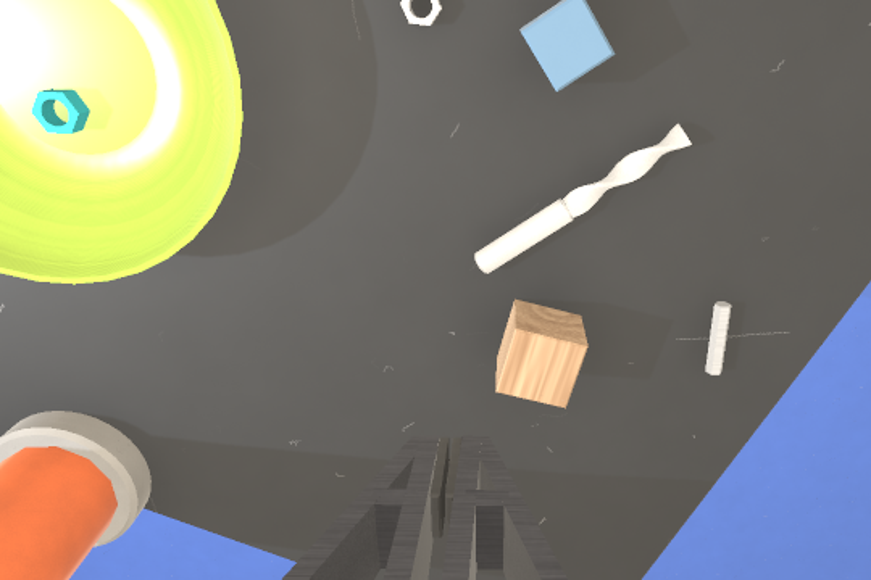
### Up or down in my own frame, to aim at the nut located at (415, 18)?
up

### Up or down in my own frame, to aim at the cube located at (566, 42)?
up

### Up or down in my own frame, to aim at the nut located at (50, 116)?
up

